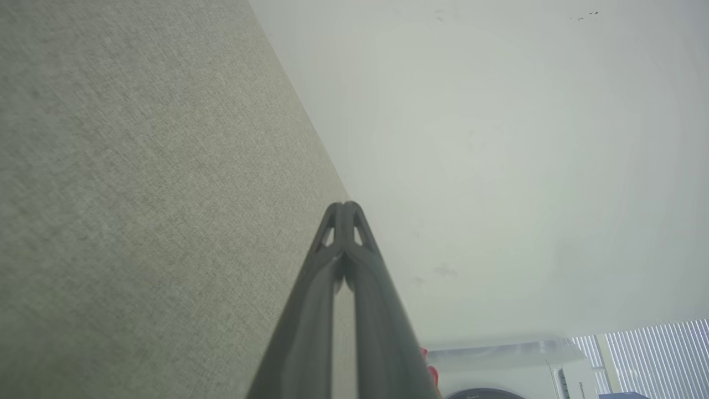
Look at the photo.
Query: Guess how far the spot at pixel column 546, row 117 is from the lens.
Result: 0.588 m
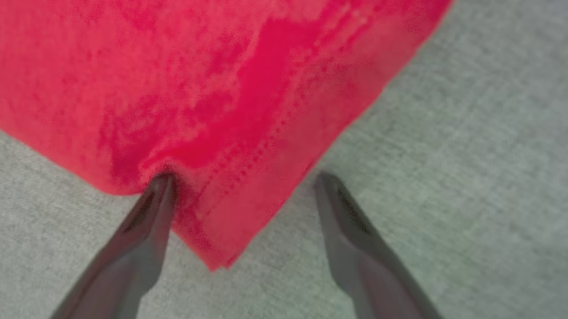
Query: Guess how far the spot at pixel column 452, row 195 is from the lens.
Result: 0.100 m
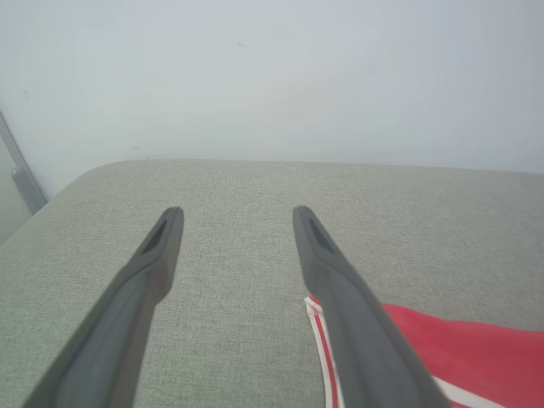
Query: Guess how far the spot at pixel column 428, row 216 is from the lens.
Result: 0.355 m
